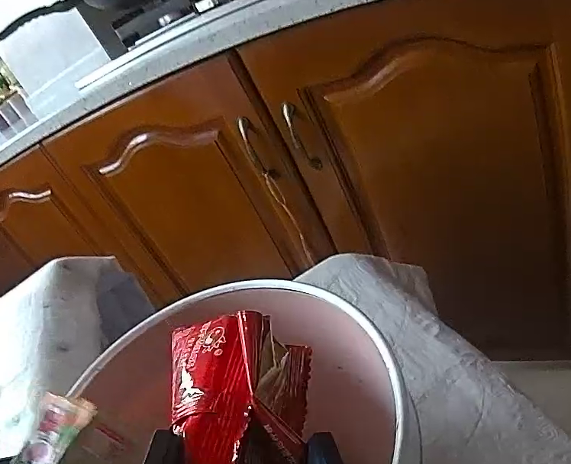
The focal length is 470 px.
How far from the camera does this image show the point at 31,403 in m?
0.290

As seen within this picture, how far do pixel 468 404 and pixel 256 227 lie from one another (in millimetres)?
500

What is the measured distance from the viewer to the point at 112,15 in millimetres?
1000

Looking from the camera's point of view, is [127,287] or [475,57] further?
[127,287]

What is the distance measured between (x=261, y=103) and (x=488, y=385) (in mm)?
464

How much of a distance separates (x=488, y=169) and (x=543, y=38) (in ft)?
0.667

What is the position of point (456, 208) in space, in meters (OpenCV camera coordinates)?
(0.251, -0.041, 0.662)

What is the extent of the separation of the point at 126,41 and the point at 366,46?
0.546 meters

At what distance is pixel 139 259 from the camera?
3.188ft

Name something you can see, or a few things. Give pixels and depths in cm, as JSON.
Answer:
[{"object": "red wrapper", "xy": [237, 432], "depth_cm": 10.1}]

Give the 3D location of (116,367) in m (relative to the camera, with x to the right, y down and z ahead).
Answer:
(-0.103, 0.081, 0.265)

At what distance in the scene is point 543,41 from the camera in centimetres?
45.8

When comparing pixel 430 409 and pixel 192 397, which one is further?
pixel 430 409

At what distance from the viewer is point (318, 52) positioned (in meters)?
0.570

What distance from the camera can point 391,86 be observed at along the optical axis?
1.879 feet

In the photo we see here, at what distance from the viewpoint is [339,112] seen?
2.046ft

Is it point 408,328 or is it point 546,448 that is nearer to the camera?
point 546,448

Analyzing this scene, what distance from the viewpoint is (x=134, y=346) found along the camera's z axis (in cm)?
27.0
